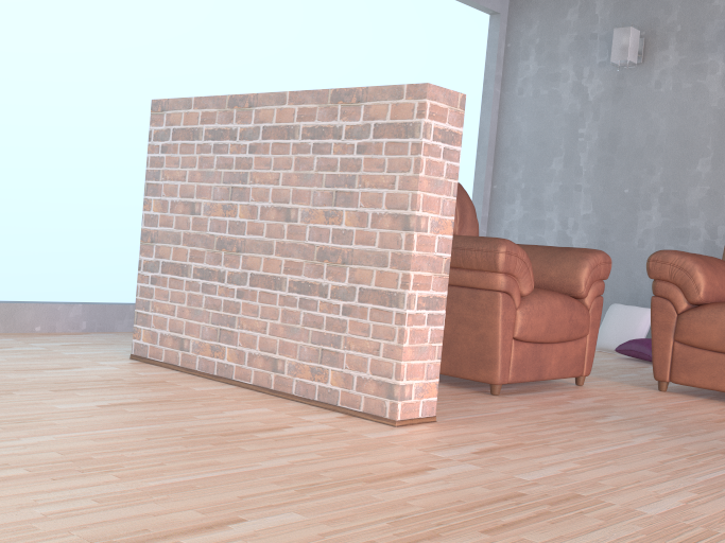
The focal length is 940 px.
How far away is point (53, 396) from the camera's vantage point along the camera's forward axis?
288 cm

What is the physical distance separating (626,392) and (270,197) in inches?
75.3

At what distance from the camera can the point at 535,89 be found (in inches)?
270

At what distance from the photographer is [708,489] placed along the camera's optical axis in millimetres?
2442

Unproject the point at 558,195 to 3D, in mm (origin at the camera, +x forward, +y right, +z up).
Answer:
(6691, 1388, 536)

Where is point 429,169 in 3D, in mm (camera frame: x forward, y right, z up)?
(2908, 206, 315)

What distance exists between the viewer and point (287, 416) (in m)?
2.91

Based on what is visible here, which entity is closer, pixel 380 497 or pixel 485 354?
pixel 380 497

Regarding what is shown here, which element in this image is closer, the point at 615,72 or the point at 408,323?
the point at 408,323

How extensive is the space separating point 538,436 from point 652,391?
156cm

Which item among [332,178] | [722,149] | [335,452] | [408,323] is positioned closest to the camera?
[335,452]

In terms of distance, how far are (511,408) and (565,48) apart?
397 cm

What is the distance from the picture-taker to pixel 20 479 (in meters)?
1.94

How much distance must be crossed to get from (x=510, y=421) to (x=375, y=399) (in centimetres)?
52

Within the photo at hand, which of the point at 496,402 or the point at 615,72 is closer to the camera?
the point at 496,402

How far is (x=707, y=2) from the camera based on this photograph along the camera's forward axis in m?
6.04

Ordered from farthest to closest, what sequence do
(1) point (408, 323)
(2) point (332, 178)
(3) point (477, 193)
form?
1. (3) point (477, 193)
2. (2) point (332, 178)
3. (1) point (408, 323)

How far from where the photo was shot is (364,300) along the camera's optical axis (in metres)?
3.00

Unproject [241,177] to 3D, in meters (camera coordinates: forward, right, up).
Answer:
(3.42, -0.44, 0.34)

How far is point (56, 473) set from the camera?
6.60 ft

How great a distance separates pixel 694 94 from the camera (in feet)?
19.9

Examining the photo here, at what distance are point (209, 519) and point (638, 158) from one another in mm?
5141

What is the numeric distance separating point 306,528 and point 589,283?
2.66 meters
